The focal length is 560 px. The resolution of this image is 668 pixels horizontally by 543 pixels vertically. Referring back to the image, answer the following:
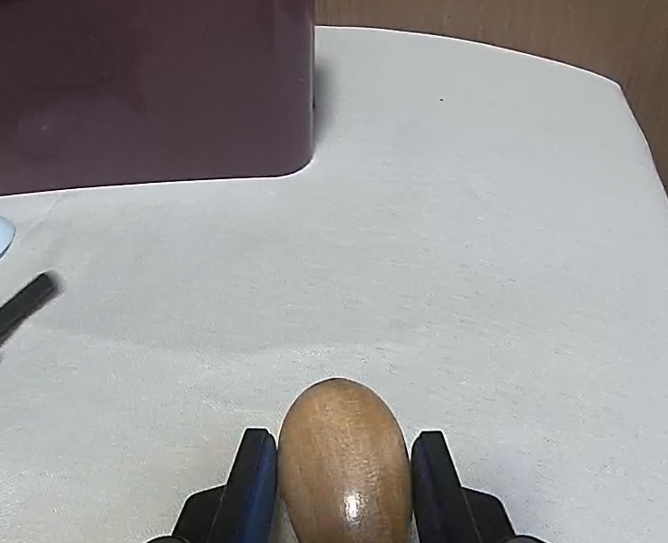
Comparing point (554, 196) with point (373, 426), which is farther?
point (554, 196)

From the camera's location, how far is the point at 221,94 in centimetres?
21.5

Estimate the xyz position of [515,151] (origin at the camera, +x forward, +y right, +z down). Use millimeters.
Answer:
(261, 89, -60)

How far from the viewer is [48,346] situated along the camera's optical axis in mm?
178

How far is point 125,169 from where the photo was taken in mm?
239

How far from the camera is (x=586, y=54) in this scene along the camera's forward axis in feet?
1.106

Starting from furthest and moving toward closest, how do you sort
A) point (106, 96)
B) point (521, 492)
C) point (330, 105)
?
point (330, 105) > point (106, 96) > point (521, 492)

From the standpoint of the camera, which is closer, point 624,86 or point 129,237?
point 129,237

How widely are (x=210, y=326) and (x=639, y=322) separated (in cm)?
15.5

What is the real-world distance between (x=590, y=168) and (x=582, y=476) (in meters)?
0.166

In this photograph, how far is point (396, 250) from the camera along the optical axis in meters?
0.210

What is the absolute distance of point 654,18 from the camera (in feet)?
0.995

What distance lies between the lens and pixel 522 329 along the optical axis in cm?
18.1

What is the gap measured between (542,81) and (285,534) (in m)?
0.302

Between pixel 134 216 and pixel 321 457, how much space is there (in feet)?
0.511

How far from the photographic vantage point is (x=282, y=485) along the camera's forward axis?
0.118 meters

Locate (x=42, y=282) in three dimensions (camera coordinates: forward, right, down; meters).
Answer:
(0.201, -0.117, 0.003)

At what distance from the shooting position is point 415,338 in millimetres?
180

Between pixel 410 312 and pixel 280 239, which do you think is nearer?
pixel 410 312

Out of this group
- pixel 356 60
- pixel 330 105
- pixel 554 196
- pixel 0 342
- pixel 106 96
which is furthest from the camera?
pixel 356 60

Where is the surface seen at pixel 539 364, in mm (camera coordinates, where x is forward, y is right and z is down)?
(171, 67, 30)

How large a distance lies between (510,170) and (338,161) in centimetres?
8.0

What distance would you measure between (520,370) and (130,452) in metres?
0.124
